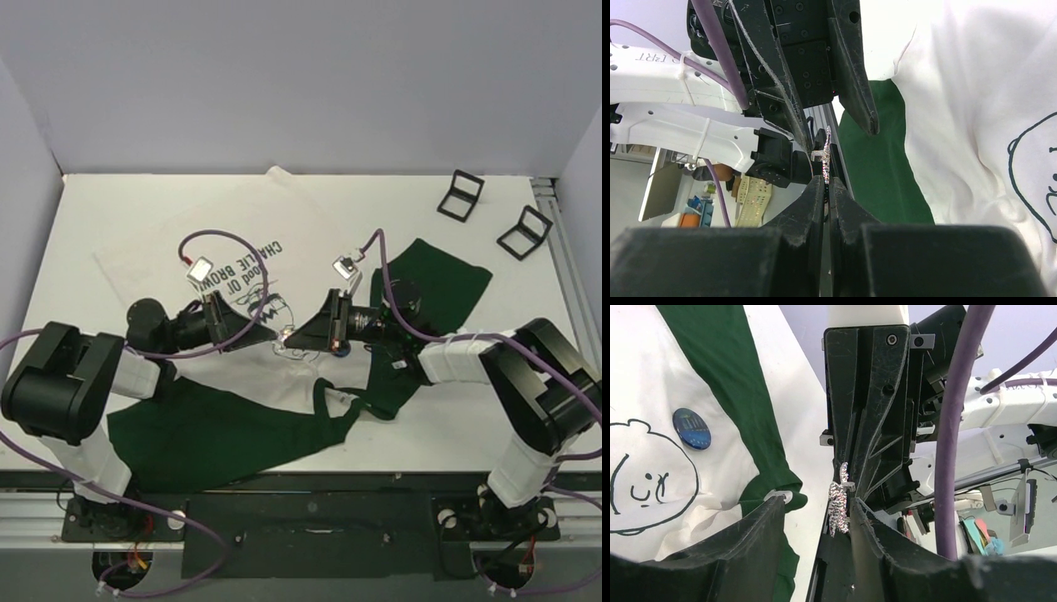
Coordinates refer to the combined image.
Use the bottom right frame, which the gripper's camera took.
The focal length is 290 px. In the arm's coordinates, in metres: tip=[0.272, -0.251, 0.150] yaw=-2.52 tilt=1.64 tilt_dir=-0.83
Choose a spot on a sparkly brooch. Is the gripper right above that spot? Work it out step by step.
Sparkly brooch: pixel (837, 503)
Spot straight below the gripper: (642, 564)
Error right in the image ≈ 0.015 m
Error up in the image ≈ 0.009 m
Image right, in the arm's axes = (cos(yaw), sin(yaw)) = (cos(-2.52), sin(-2.52)) = (-0.813, -0.582)
Image up, in the arm's axes = (-sin(yaw), cos(yaw)) = (0.582, -0.813)
Move = error right × image right + error up × image up = 0.015 × (-0.813, -0.582) + 0.009 × (0.582, -0.813) = (-0.007, -0.016) m
Target = tip + move = (0.272, -0.251) + (-0.007, -0.016) = (0.265, -0.267) m
Length of the move = √((-0.007)² + (-0.016)²) = 0.017 m
Lined up (within 0.02 m)? 0.017 < 0.02, so yes
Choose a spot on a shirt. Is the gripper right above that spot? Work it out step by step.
Shirt: pixel (617, 378)
Spot straight below the gripper: (642, 564)
Error right in the image ≈ -0.090 m
Error up in the image ≈ 0.115 m
Image right, in the arm's axes = (cos(yaw), sin(yaw)) = (cos(-2.52), sin(-2.52)) = (-0.813, -0.582)
Image up, in the arm's axes = (-sin(yaw), cos(yaw)) = (0.582, -0.813)
Move = error right × image right + error up × image up = -0.090 × (-0.813, -0.582) + 0.115 × (0.582, -0.813) = (0.140, -0.041) m
Target = tip + move = (0.272, -0.251) + (0.140, -0.041) = (0.412, -0.292) m
Length of the move = √(0.140² + (-0.041)²) = 0.146 m
Lined up (within 0.02 m)? 0.146 ≥ 0.02, so no
